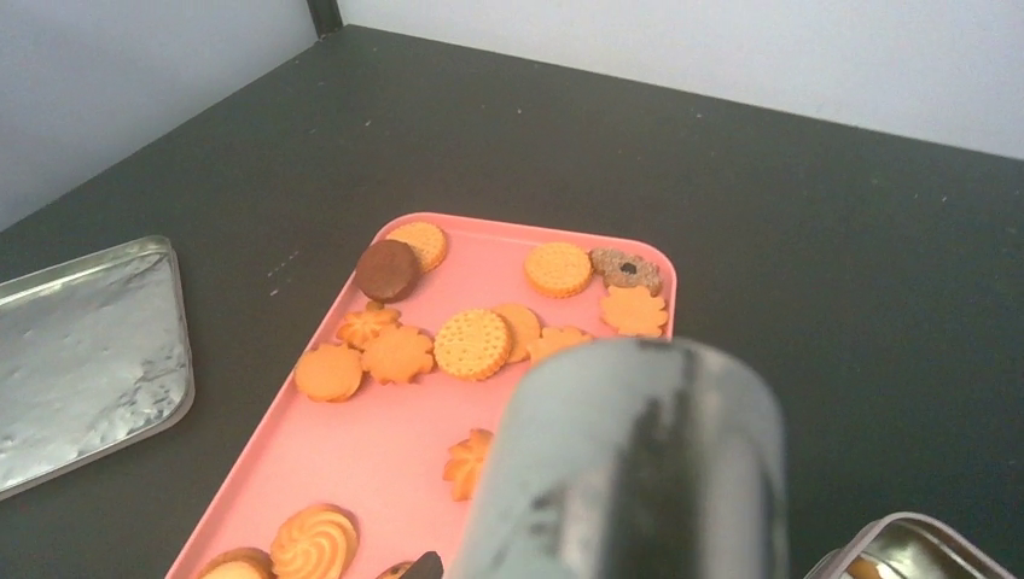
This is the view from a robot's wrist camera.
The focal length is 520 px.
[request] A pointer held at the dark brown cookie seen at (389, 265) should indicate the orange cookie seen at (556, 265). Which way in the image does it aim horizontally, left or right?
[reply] right
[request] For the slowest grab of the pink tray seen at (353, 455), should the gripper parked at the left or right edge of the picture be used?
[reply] right
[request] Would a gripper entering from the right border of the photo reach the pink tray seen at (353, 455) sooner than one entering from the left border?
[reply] no
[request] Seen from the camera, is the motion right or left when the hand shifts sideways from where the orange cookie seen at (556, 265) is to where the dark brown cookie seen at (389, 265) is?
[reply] left
